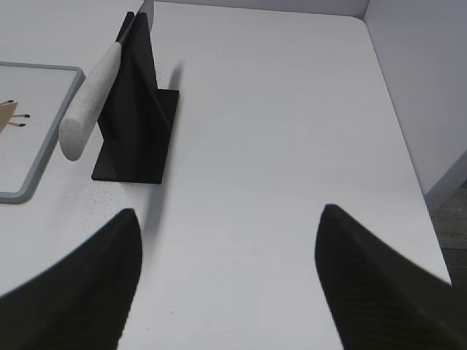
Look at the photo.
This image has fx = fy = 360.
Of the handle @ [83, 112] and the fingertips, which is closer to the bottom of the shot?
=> The fingertips.
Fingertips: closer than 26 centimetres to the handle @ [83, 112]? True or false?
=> True.
